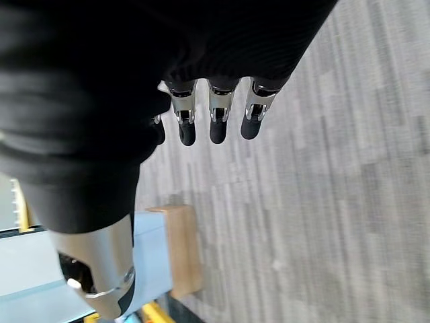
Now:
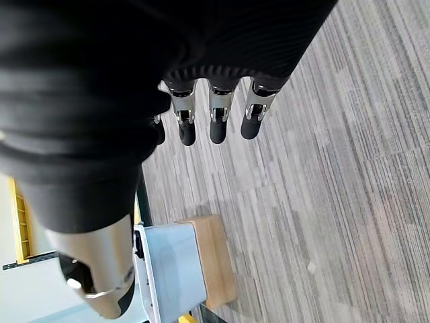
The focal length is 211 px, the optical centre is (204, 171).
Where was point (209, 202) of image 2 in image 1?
[183, 192]
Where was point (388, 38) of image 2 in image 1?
[377, 45]
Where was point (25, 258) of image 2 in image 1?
out of view
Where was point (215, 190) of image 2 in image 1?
[190, 181]
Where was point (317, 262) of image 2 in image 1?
[282, 260]
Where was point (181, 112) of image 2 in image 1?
on the gripper
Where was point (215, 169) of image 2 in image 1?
[191, 159]
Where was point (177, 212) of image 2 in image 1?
[149, 199]
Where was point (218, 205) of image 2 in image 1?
[191, 196]
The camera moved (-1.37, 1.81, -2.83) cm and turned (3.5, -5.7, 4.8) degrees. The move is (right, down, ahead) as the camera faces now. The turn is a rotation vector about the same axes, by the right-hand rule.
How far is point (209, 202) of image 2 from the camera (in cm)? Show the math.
Same point in image 1: (183, 192)
Lens distortion: small
Corrected for the turn = (183, 192) rotated by (-3.5, 5.7, -4.8) degrees = (206, 206)
Shift in y = 206 - 202 = 4 px, too small to triangulate
Estimated depth ~ 110.7 cm
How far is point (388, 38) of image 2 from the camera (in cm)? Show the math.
Same point in image 1: (377, 45)
Lens distortion: small
Corrected for the turn = (377, 45) rotated by (-3.5, 5.7, -4.8) degrees = (396, 36)
Shift in x = 396 - 388 = 8 px, too small to triangulate
Estimated depth ~ 44.8 cm
